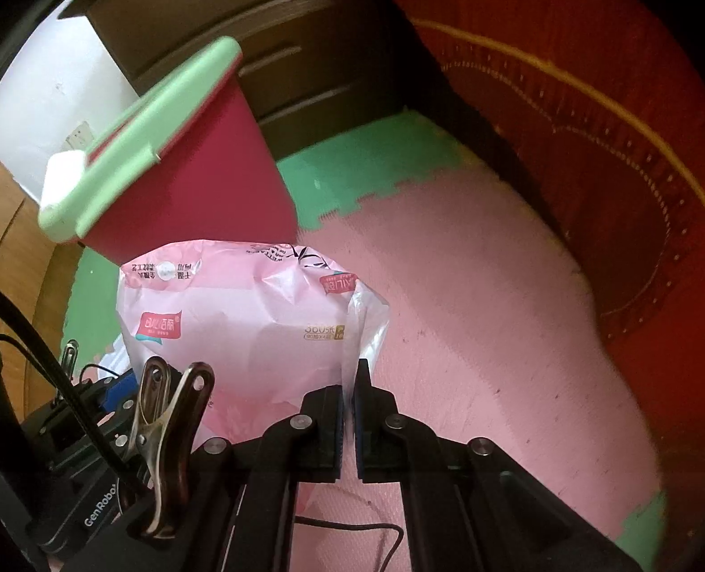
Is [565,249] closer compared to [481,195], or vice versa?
[565,249]

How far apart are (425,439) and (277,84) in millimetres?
463

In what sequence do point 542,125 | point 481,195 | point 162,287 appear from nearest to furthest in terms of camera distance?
point 162,287, point 542,125, point 481,195

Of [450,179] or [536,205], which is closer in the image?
[536,205]

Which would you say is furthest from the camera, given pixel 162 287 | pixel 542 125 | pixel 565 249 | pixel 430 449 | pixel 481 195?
pixel 481 195

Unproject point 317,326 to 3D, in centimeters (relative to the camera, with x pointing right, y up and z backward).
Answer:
(-1.3, -1.5, -10.1)

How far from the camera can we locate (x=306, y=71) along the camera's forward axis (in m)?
0.330

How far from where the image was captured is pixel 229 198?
7.76 inches

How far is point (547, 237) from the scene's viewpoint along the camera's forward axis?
272mm

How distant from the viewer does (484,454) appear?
0.190ft

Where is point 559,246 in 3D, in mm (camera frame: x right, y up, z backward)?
(249, 50, -263)

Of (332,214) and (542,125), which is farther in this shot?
(332,214)

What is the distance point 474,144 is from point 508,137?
10.0cm

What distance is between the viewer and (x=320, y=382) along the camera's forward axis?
0.346 ft

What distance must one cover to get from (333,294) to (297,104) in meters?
0.409

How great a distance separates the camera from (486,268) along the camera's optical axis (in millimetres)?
274

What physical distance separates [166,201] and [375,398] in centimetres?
17.9

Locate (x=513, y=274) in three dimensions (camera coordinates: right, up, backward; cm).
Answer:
(17.4, 1.4, -26.4)

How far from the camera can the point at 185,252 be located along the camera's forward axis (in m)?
0.102

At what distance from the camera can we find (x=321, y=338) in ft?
0.334

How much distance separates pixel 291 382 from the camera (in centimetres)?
10.4

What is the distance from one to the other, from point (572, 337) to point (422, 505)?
277mm

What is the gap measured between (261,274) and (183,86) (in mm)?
131
